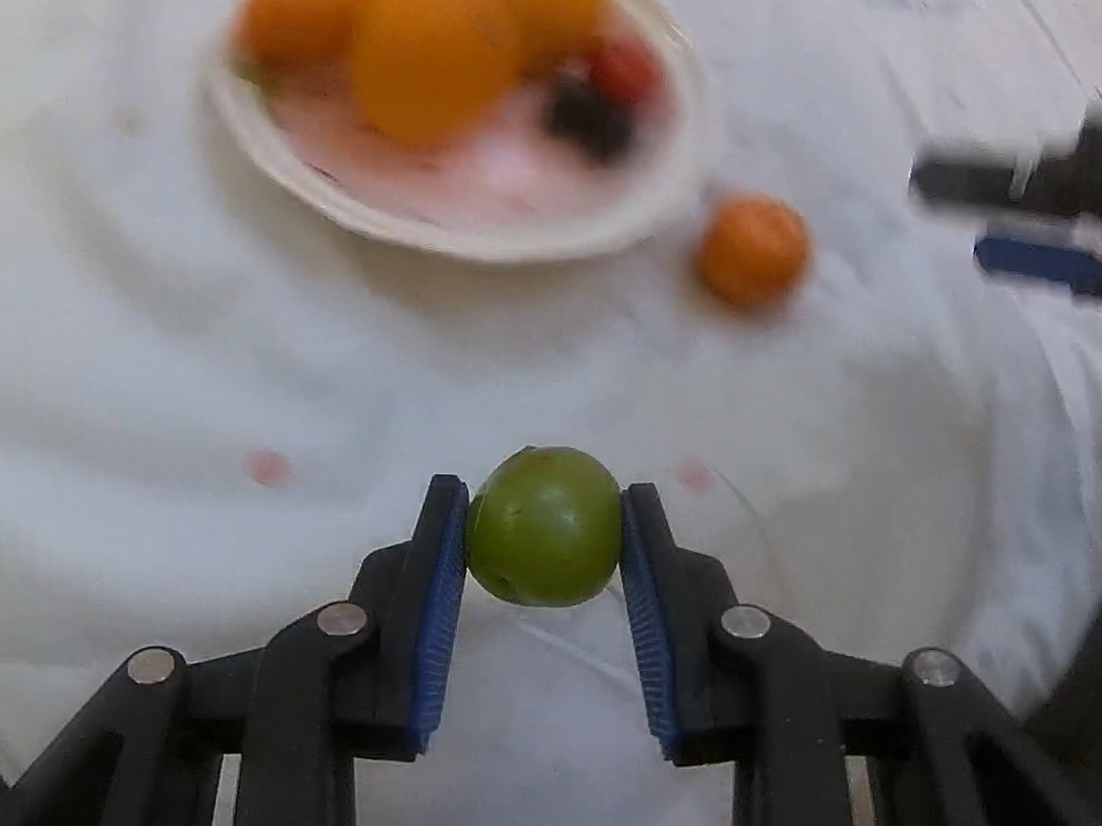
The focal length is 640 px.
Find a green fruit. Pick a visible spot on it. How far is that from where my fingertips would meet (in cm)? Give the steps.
Where the fingertips would meet: at (540, 504), depth ≈ 13.1 cm
Green fruit: at (545, 526), depth ≈ 10.7 cm
Forward = object depth - fingertip depth = 10.7 - 13.1 = -2.4 cm
Right of the fingertips ≈ 0.1 cm
Down from the fingertips ≈ -0.2 cm
Distance = sqrt(forward^2 + right^2 + down^2) = sqrt((-2.4)^2 + 0.1^2 + (-0.2)^2) = 2.4 cm
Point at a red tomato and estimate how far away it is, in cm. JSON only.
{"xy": [626, 70], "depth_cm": 24.3}
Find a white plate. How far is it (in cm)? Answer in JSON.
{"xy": [667, 183], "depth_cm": 22.8}
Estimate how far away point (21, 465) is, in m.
0.140
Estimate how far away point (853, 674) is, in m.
0.068
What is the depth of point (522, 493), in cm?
11.1
